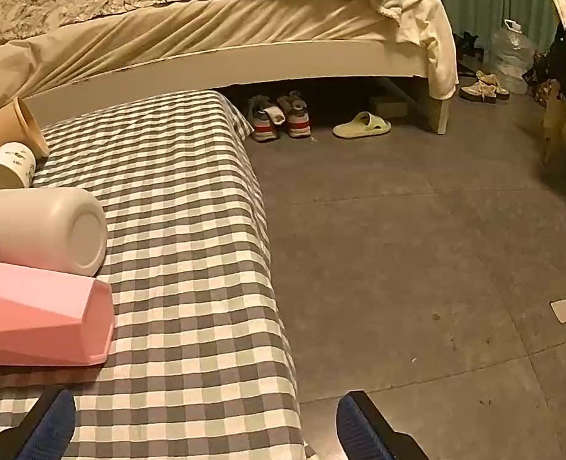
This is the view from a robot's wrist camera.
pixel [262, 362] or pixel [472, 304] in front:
Pixel [262, 362].
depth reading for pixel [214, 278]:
24 cm.
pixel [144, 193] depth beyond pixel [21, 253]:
12 cm.
